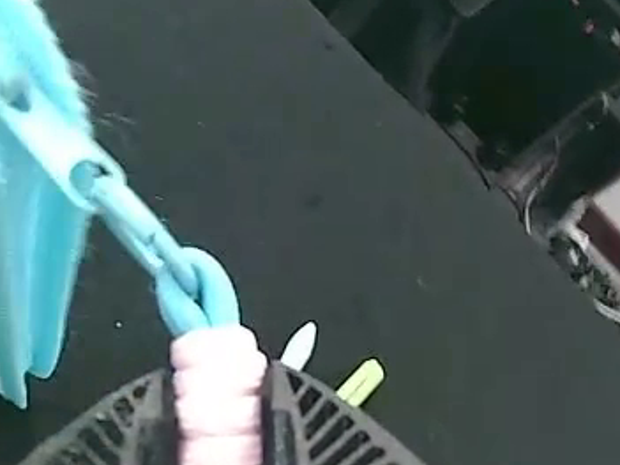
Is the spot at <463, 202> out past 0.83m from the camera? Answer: No.
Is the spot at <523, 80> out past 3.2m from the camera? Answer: No.
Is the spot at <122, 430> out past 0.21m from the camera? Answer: No.
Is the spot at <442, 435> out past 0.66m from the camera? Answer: No.
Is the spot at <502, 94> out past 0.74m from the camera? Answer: Yes.
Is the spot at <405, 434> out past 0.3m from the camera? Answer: Yes.
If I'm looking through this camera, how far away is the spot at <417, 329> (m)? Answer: 0.403m.
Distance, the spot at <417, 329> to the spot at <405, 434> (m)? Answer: 0.056m.
